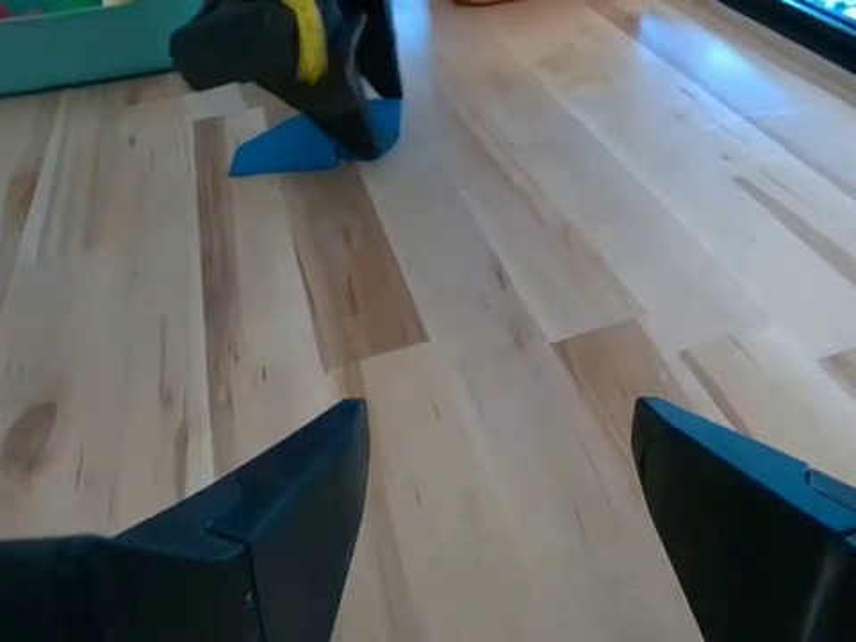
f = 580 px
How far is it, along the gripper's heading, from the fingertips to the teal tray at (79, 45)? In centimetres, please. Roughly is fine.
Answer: About 33 centimetres
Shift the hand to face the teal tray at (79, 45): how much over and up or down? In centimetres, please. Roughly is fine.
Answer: Left by 26 centimetres, then up by 10 centimetres
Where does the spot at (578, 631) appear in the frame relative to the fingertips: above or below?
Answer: Below
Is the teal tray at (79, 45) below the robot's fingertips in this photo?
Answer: No
